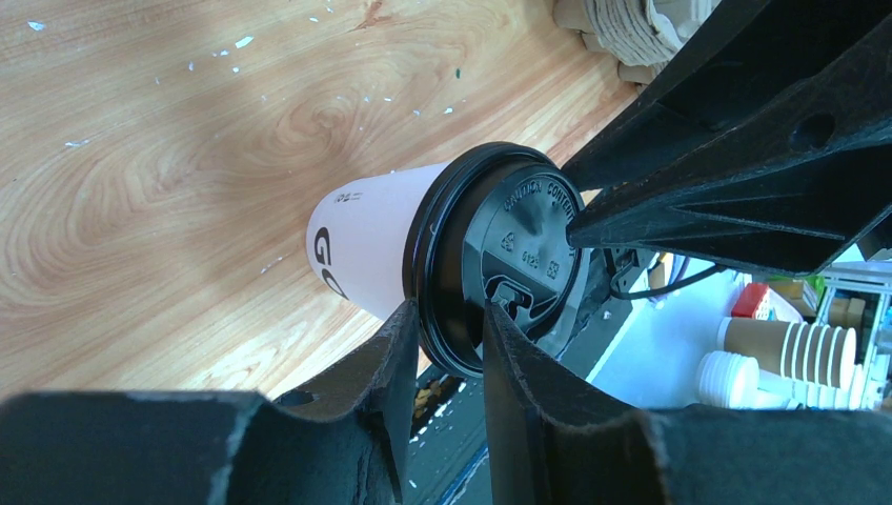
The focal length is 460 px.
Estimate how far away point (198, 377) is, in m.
0.205
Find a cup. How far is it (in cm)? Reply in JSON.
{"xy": [441, 234], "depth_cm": 14.3}
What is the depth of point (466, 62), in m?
0.295
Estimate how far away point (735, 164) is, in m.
0.117
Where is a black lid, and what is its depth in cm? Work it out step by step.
Location: (487, 249)
Edge pixels: (444, 370), (536, 150)
Span in the image = √((536 − 444)² + (370 − 150)²) = 238 px
Actual span ≈ 8.4 cm
Distance from the camera = focal length × actual span / span in the image = 460 × 8.4 / 238 = 16.2 cm
